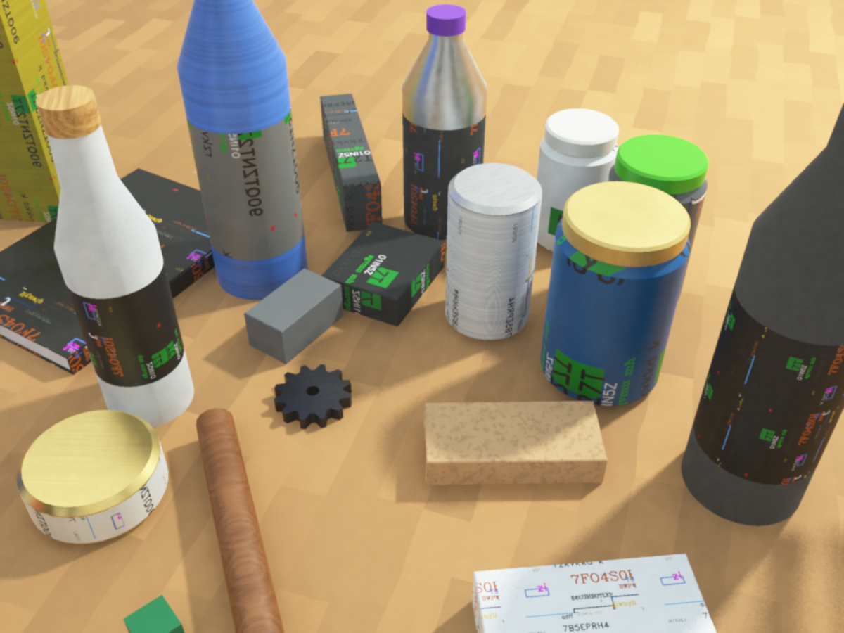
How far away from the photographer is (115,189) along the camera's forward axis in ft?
1.638

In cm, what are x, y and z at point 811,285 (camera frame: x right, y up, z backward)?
(18.8, 1.5, -41.7)

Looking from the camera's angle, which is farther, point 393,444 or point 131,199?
point 393,444

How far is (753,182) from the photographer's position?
33.04 inches

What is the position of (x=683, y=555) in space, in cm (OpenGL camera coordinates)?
(14.6, -13.4, -48.1)

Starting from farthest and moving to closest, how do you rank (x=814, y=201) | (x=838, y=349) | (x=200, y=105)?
(x=200, y=105) > (x=838, y=349) > (x=814, y=201)

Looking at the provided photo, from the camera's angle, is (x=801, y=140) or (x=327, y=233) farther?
(x=801, y=140)

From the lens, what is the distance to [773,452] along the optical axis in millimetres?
489

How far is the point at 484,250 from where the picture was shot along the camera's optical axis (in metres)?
0.603

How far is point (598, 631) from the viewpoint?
0.446m

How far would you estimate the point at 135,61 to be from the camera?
105.1 cm

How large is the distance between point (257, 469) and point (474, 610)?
17.3cm

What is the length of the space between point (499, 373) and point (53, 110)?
0.344m

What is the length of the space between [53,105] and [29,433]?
0.243 metres

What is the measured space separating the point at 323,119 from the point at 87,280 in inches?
16.35

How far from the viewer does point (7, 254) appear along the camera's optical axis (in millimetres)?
719

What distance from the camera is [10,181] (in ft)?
2.491
